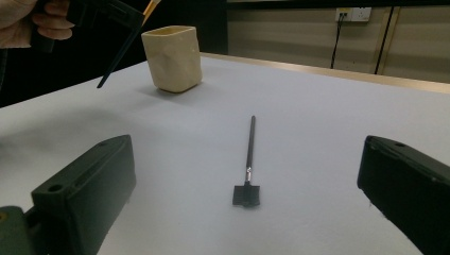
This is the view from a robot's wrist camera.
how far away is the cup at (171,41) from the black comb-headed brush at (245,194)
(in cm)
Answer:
~29.5 centimetres
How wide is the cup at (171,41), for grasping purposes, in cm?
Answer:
Something like 9.7 centimetres.
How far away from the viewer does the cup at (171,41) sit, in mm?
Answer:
Roughly 394 millimetres.
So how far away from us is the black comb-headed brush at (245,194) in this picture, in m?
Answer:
0.220 metres.
